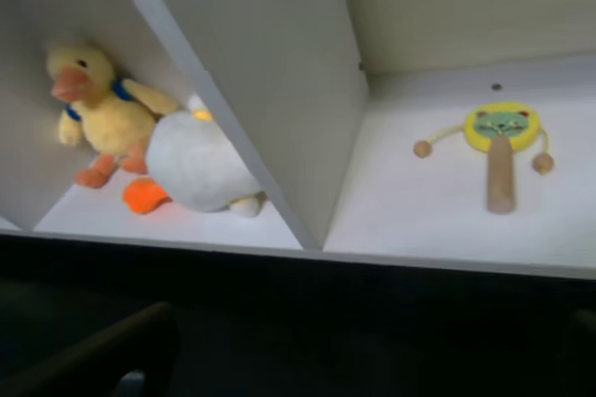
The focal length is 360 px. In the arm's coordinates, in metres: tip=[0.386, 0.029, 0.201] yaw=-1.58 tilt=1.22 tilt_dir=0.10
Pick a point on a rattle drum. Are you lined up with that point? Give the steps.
Rattle drum: at (502, 137)
Going straight down, the gripper lands: below the picture
Offset right in the picture ≈ 0.080 m
Offset up in the picture ≈ 0.158 m
Picture right, in the arm's axes = (cos(yaw), sin(yaw)) = (cos(-1.58), sin(-1.58)) = (-0.009, -1.000)
Picture up, in the arm's axes = (-sin(yaw), cos(yaw)) = (1.000, -0.009)
Move = offset right × picture right + offset up × picture up = 0.080 × (-0.009, -1.000) + 0.158 × (1.000, -0.009) = (0.157, -0.081) m
New position = tip + move = (0.386, 0.029) + (0.157, -0.081) = (0.543, -0.052) m
Length of the move = √(0.157² + (-0.081)²) = 0.177 m
Lined up (within 0.02 m)? 0.177 ≥ 0.02, so no
